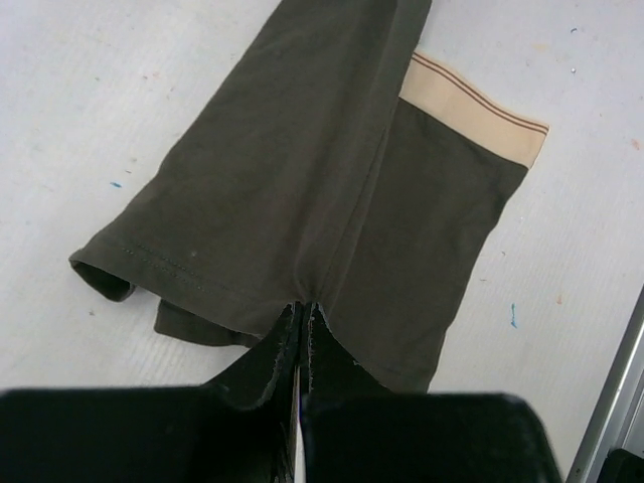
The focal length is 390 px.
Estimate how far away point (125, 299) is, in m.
0.232
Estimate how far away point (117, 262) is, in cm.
20.9
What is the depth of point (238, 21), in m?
0.253
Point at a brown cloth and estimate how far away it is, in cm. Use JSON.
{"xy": [320, 186], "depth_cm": 23.4}
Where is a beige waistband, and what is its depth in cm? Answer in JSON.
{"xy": [433, 86], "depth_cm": 26.8}
